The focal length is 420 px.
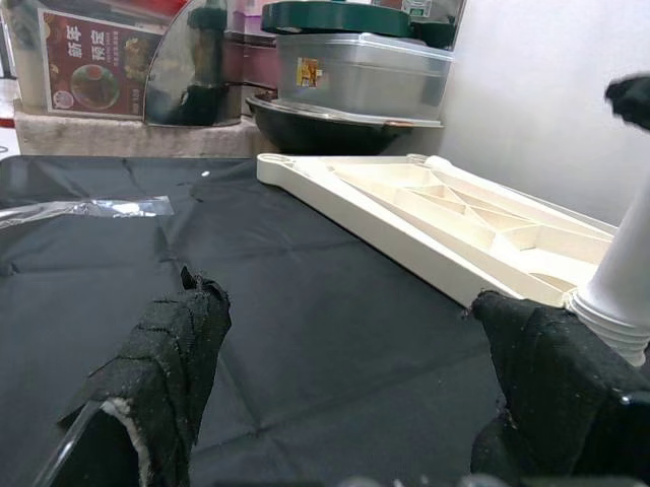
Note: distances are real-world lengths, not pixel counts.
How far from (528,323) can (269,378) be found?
19.4cm

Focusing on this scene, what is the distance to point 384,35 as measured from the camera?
77.7 centimetres

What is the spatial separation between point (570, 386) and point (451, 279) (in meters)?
0.289

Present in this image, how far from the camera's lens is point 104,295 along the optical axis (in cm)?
29.8

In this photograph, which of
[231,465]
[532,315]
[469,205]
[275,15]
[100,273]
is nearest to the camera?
[532,315]

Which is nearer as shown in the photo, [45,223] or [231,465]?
[231,465]

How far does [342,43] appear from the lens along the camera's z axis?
73.2cm

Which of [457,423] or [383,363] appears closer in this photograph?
[457,423]

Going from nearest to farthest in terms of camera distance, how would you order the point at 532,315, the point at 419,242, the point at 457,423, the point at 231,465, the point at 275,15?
the point at 532,315 → the point at 231,465 → the point at 457,423 → the point at 419,242 → the point at 275,15

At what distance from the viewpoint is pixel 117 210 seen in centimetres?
43.4

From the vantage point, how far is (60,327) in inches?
10.31

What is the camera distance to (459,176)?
2.118 ft

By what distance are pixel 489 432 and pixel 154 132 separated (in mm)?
964

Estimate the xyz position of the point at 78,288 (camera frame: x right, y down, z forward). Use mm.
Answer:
(-184, 33, 301)

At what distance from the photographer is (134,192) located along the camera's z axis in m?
0.496

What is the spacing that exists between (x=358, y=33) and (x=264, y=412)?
69.3cm

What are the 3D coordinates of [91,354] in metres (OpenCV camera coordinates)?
(-0.142, 0.066, 0.245)

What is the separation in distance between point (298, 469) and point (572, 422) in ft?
0.536

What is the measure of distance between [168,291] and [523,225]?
1.352 feet

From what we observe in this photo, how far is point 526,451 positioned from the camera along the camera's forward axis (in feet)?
0.271

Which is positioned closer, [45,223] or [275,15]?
[45,223]

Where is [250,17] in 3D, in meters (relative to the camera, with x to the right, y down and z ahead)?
(-0.197, -0.564, 1.021)

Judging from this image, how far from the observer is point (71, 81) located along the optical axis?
816mm
